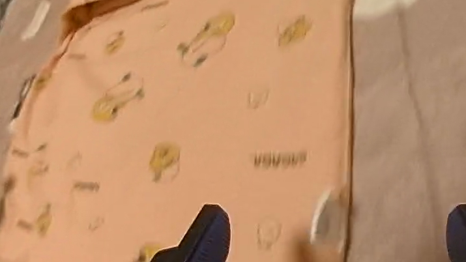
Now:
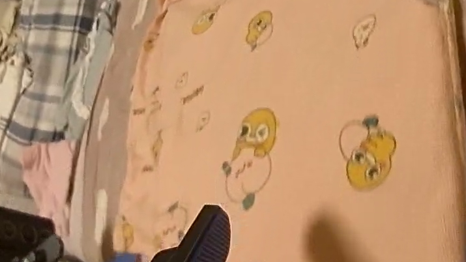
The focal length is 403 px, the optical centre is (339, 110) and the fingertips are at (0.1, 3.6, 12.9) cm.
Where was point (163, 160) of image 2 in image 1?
[49, 236]
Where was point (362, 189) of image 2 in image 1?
out of view
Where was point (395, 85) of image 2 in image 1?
out of view
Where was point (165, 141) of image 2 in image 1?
[52, 218]
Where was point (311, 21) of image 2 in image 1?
[219, 191]
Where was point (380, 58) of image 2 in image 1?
out of view
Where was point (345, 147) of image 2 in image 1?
out of view
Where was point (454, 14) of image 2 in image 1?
[345, 248]
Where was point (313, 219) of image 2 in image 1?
out of view
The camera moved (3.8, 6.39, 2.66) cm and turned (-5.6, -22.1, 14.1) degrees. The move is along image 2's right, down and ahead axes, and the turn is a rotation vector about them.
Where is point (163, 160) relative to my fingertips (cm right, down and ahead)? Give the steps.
Same point in image 1: (49, 236)
Lens distortion: too large to triangulate
Depth by eye ~ 25.4 cm
Right of the camera ~ -12.0 cm
Down from the camera ~ 3.4 cm
Offset = (right, down, depth) - fingertips = (-12.0, 3.4, 25.4) - (0.1, 3.6, 12.9) = (-12.1, -0.2, 12.5) cm
Between the fingers? no
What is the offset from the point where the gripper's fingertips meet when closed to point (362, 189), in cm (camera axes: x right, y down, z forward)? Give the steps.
Same point in image 1: out of view, so can't triangulate
Depth by eye ~ 13.1 cm
Right of the camera = (x - centre x) * depth / focal length = (362 - 339) * 13.1 / 403 = 0.7 cm
Down from the camera = (y - centre y) * depth / focal length = (189 - 110) * 13.1 / 403 = 2.6 cm
Offset = (right, down, depth) - fingertips = (0.7, 2.6, 13.1) - (0.1, 3.6, 12.9) = (0.6, -1.0, 0.2) cm
Between the fingers? yes
